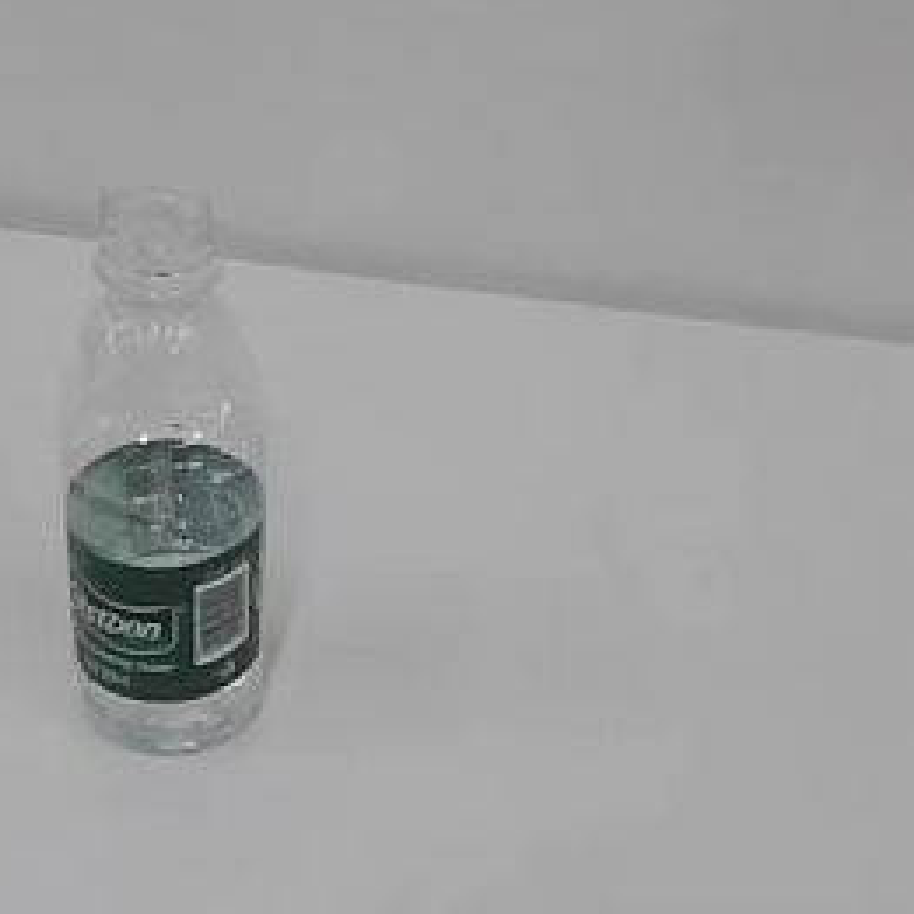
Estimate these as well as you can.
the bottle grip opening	5 cm
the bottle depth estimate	47 cm
